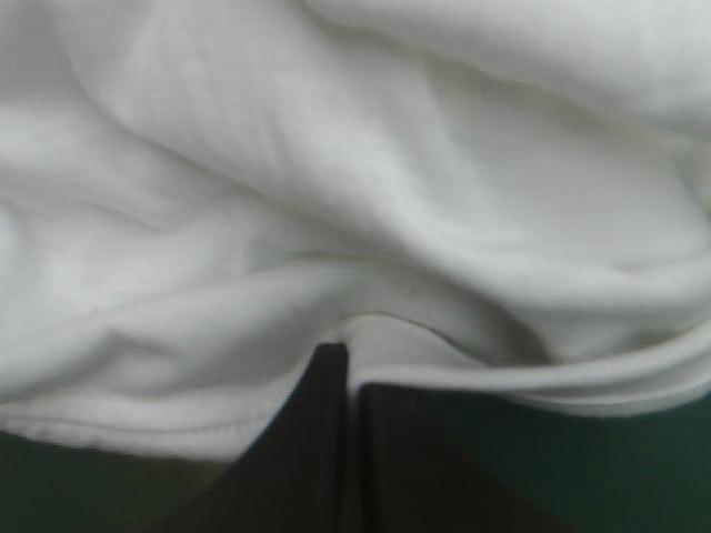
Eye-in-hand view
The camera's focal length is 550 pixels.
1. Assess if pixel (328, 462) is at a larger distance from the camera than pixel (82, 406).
Nope.
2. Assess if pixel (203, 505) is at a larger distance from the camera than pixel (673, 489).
Nope.
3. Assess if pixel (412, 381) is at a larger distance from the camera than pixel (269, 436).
Yep.
